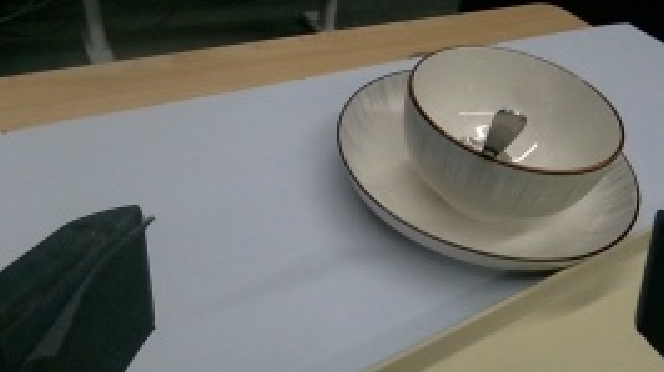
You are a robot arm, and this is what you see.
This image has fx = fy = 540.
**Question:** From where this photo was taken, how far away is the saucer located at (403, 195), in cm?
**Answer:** 32.4 centimetres

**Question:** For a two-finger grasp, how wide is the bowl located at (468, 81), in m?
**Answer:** 0.115 metres

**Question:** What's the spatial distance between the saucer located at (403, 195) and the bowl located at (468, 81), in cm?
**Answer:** 7.9 centimetres

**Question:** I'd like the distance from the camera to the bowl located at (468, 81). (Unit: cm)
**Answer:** 32.3 centimetres

